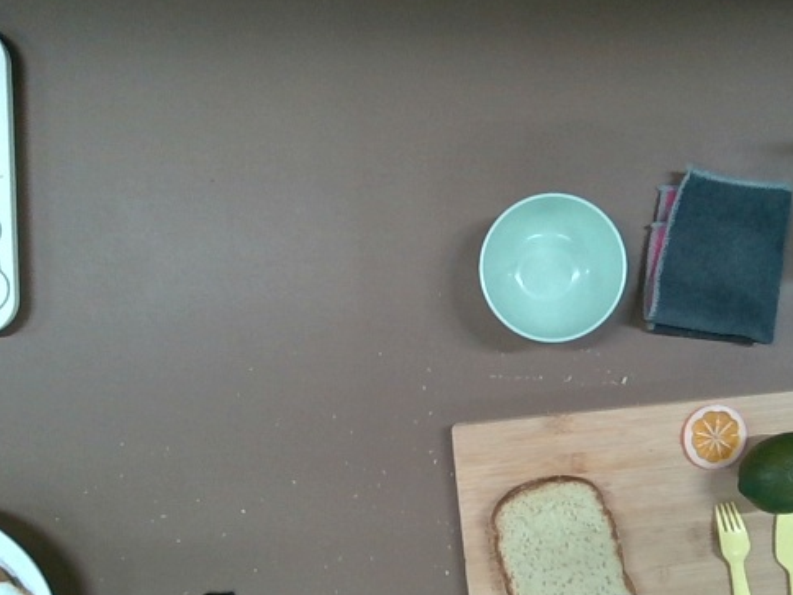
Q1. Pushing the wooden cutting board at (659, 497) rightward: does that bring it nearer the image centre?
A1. No

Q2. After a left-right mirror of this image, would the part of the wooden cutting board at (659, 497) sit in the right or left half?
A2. Left

